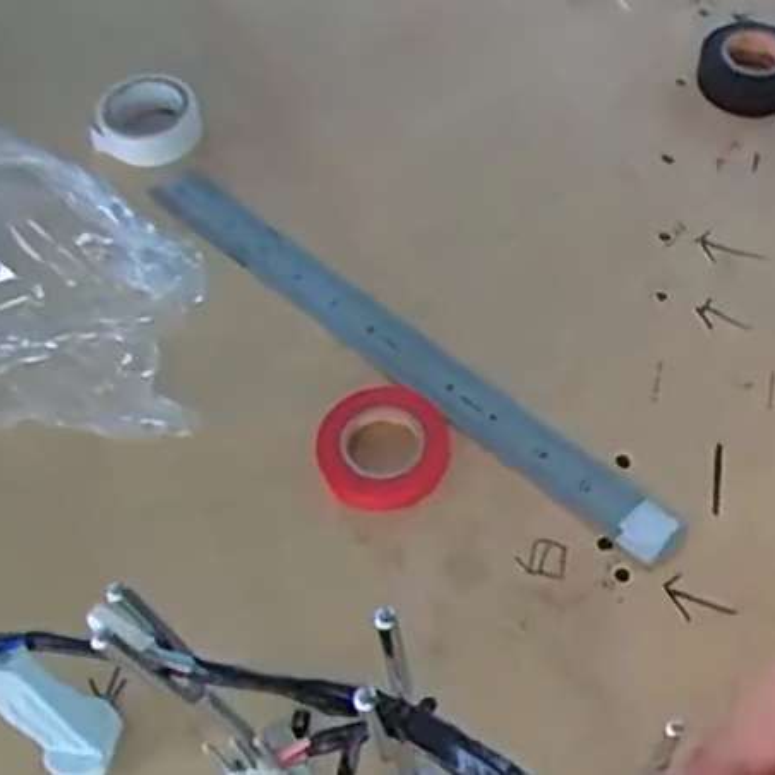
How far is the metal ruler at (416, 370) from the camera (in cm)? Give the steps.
Opposite edges: (170, 184), (669, 549)
Real size ≈ 29.6 cm
Apparent size = sqrt((669 - 170)^2 + (549 - 184)^2) = 618 px
Focal length ≈ 1050 px
Distance from the camera = focal length * real size / apparent size = 1050 * 29.6 / 618 = 50.3 cm
